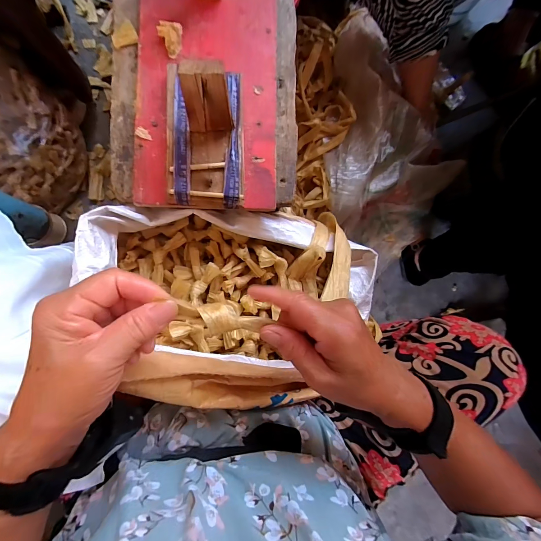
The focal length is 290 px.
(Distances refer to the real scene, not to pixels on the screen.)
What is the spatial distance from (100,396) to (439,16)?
784 millimetres

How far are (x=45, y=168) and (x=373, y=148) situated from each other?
0.720 m

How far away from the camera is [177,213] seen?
35.9 centimetres

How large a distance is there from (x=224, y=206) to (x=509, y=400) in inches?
17.60

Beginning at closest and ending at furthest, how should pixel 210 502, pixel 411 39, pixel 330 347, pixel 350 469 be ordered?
pixel 330 347, pixel 210 502, pixel 350 469, pixel 411 39

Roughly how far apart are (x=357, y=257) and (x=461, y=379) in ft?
0.698

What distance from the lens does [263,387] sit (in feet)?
1.150

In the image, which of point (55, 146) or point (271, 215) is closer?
point (271, 215)

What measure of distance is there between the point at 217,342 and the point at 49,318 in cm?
24.8

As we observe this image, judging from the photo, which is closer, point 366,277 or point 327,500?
point 327,500

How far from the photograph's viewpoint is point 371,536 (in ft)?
0.796

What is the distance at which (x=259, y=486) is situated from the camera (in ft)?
0.874

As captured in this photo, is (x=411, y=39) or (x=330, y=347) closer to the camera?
(x=330, y=347)

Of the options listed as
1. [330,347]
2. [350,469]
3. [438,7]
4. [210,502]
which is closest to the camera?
[330,347]

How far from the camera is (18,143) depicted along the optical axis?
1.889ft

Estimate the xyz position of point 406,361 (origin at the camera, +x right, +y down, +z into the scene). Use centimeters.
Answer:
(19.7, 13.1, 42.1)

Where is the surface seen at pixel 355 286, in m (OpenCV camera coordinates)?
(0.123, 0.023, 0.422)

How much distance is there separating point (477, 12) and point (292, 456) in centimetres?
122.9

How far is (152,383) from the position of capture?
0.270 meters

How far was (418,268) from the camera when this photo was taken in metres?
0.773

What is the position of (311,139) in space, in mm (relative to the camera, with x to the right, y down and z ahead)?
(96, -304, 679)

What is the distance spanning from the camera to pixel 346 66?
0.657 m

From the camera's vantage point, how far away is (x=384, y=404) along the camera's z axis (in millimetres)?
227
